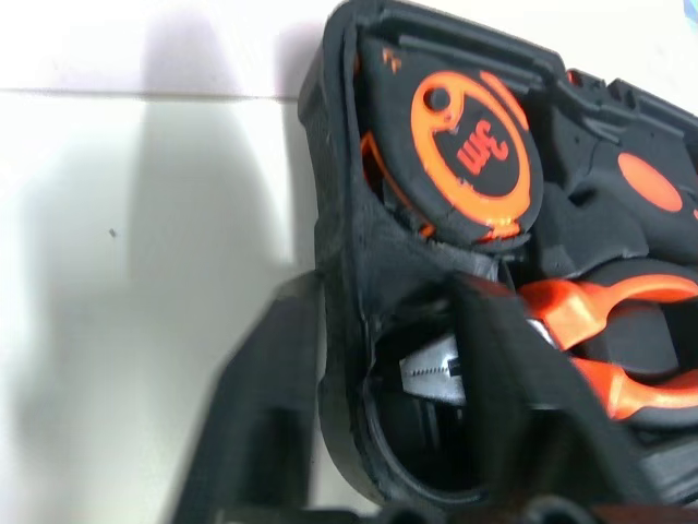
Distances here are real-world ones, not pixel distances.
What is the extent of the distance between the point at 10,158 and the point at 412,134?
9.0 cm

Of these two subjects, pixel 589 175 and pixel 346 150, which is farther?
pixel 589 175

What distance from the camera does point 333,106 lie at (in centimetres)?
9.6

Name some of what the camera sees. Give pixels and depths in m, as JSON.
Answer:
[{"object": "orange tape measure", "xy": [470, 157], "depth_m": 0.105}, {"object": "pliers", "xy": [576, 313], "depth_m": 0.104}]

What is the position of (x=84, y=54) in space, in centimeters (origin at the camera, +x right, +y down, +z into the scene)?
(-6.6, -5.2, 10.5)

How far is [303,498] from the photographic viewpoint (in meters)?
0.067

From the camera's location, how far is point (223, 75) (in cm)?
12.0

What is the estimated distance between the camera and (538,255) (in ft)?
0.372

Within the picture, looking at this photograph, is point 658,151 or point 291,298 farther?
point 658,151

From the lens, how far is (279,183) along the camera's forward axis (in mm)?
120

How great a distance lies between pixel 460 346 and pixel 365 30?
0.265 ft

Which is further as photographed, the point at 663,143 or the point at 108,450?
the point at 663,143

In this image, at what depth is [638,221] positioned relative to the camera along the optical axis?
0.130 metres

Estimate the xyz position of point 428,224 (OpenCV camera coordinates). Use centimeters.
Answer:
(1.8, -0.9, 10.0)

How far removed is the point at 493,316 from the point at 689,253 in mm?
102

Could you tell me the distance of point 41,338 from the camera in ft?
0.283

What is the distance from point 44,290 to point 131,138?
42mm

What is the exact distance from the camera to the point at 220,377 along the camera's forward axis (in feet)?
0.213
